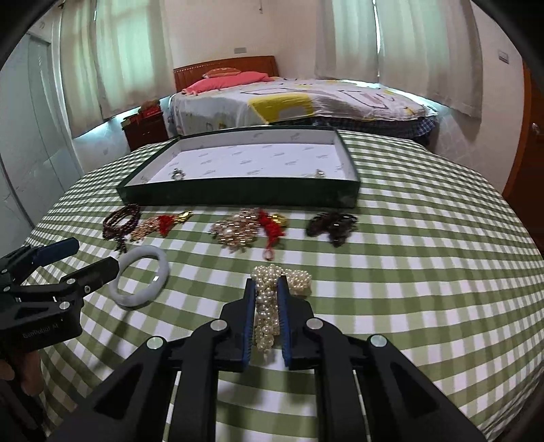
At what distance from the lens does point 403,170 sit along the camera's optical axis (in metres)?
0.281

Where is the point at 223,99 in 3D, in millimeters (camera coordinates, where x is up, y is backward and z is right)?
(495, -642, -153)

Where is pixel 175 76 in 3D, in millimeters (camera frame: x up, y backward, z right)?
(1821, -1735, -1038)

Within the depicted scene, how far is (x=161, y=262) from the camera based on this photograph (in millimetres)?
175

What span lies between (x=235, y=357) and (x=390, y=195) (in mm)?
260

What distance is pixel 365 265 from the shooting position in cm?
16.2

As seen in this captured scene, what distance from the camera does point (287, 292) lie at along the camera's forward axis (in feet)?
0.323

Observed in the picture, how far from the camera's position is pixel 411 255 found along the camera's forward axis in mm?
160

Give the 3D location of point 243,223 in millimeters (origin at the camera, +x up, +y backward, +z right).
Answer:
(10, -199, -20)

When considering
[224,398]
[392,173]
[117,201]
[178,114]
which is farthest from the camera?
[178,114]

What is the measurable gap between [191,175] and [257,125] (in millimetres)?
335

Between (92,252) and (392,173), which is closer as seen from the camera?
(92,252)

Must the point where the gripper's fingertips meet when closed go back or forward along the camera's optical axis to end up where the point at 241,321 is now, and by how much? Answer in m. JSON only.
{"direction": "back", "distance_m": 0.050}

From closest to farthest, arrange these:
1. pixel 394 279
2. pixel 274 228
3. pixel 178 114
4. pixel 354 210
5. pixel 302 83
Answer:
pixel 394 279, pixel 274 228, pixel 354 210, pixel 302 83, pixel 178 114

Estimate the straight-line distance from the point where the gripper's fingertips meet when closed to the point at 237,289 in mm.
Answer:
37

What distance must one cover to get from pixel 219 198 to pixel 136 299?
0.144 meters

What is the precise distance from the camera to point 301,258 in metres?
0.174

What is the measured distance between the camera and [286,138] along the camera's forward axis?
1.209 feet

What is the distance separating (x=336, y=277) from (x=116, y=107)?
261.0cm

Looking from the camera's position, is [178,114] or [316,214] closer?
[316,214]

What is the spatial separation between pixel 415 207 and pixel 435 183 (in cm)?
11.2

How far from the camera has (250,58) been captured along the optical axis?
2.009 meters

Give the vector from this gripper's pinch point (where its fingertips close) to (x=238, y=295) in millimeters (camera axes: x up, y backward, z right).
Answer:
(-11, -24, -21)

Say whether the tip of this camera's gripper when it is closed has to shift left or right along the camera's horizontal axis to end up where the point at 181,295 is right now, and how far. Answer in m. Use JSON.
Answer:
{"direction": "left", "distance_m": 0.070}

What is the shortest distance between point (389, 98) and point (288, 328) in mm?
1406

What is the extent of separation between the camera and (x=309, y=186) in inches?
8.07

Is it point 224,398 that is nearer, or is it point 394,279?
point 224,398
